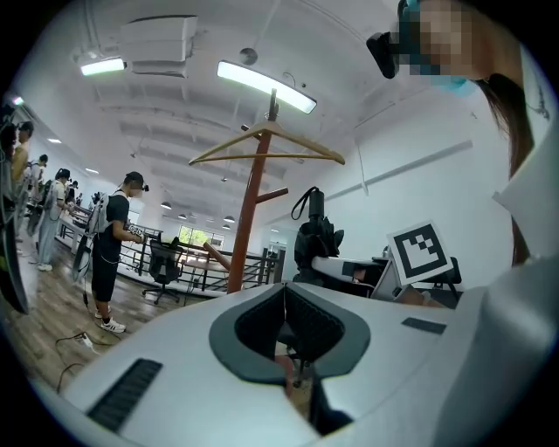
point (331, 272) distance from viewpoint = 0.2 m.
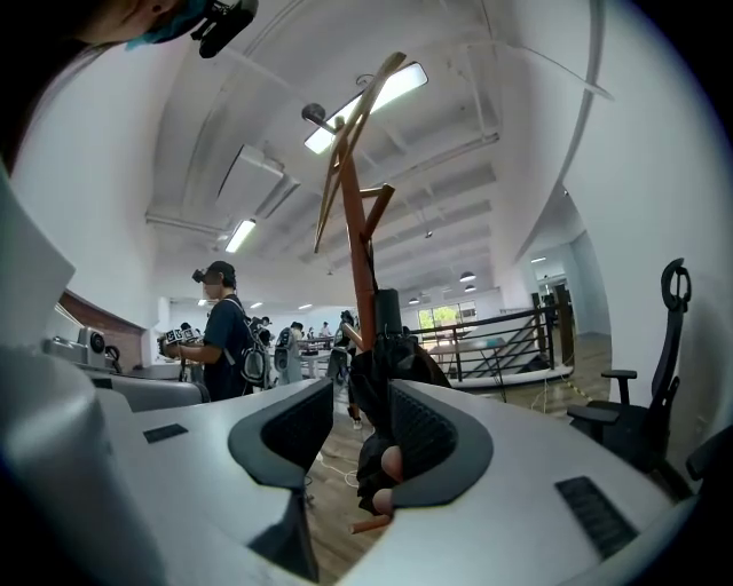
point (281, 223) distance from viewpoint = 3.0 m.
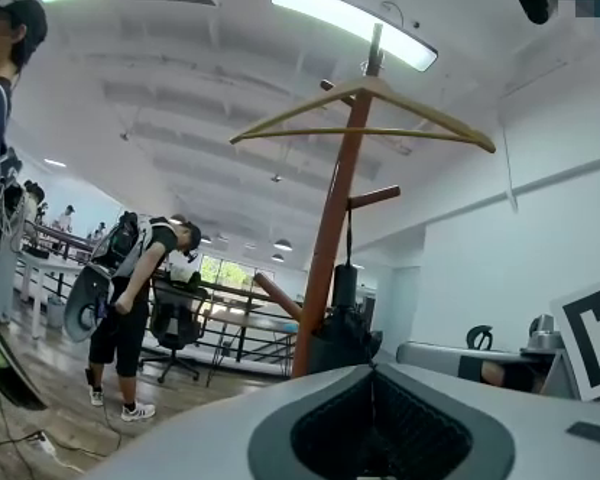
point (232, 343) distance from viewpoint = 2.7 m.
